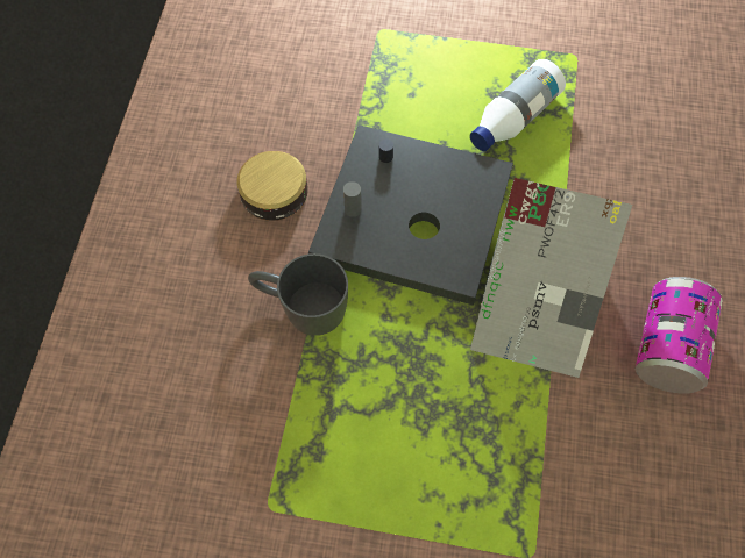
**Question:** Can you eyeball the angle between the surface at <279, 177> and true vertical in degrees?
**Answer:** 90

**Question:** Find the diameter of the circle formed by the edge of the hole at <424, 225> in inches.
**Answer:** 1.5

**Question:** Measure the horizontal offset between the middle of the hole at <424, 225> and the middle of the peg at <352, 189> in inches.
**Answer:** 3.5

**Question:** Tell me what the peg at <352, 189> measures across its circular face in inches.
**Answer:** 0.8

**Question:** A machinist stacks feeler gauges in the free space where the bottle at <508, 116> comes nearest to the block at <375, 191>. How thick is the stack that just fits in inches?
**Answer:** 0.3

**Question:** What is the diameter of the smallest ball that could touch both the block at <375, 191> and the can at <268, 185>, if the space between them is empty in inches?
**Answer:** 1.2

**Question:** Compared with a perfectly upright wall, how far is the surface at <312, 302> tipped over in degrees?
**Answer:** 90

